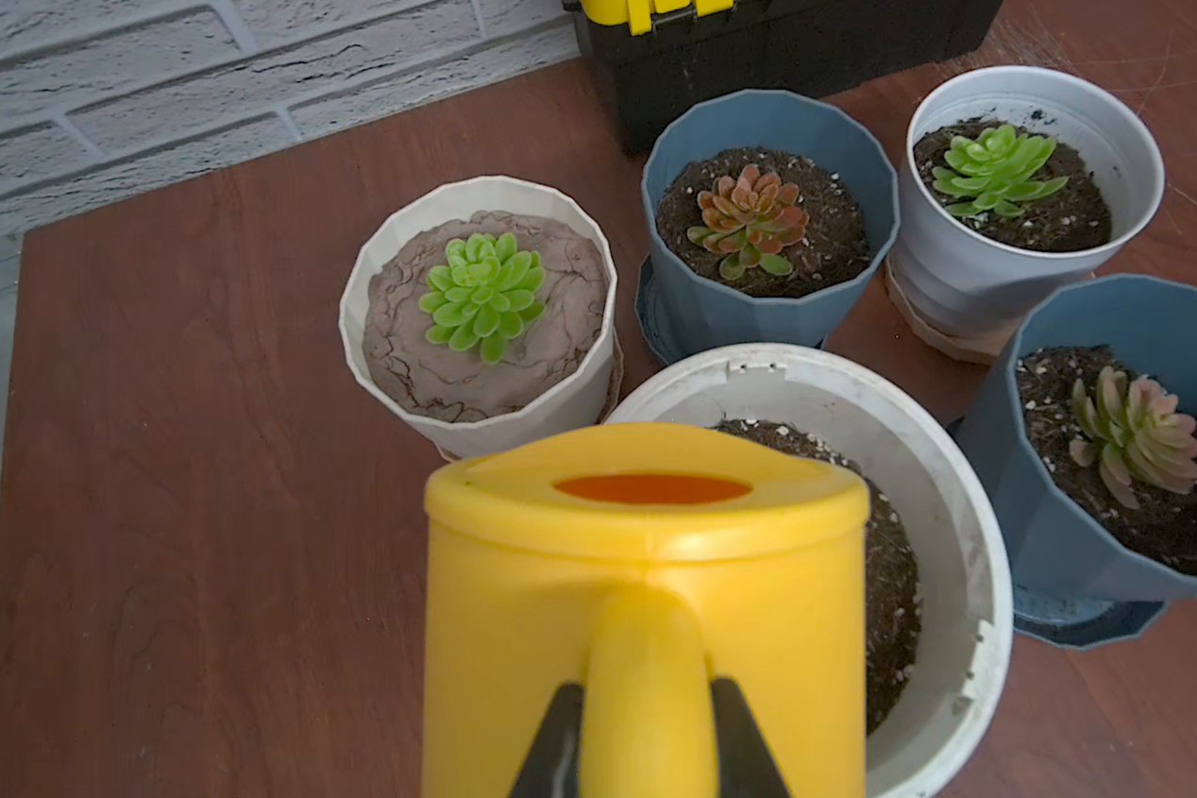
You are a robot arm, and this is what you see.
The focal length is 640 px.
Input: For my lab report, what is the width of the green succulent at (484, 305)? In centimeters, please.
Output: 6.0 cm.
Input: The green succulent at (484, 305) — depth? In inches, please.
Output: 12.6 in.
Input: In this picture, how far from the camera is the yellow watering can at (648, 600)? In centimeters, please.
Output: 7.8 cm.
